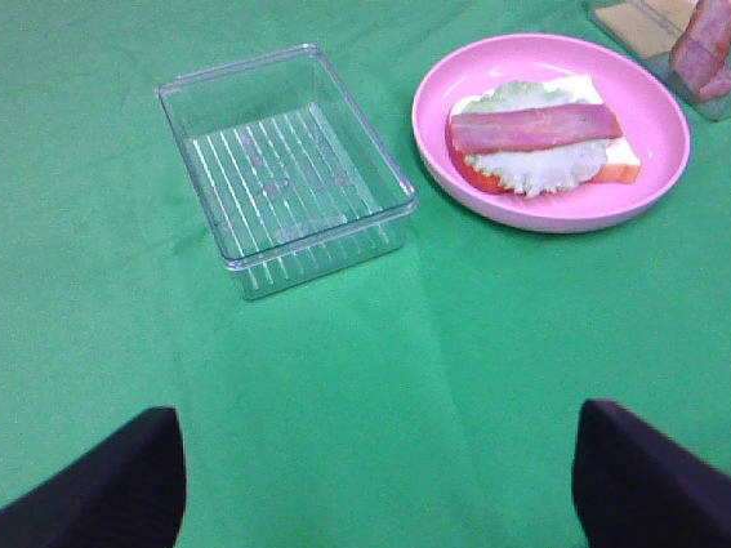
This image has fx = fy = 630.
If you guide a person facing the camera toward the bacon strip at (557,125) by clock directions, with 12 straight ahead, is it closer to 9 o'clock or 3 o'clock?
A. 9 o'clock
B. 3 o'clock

A

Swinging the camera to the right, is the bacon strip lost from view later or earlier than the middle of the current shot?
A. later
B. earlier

A

